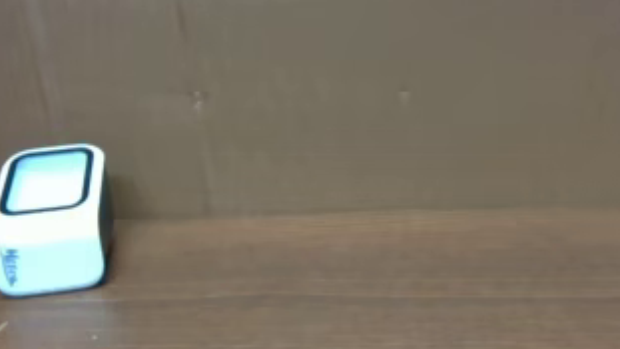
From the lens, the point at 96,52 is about 0.608 m away.
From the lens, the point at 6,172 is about 0.558 m away.
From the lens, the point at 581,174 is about 0.602 m away.
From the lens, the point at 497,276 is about 0.496 m away.
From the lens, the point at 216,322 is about 0.466 m away.
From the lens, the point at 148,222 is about 0.649 m away.
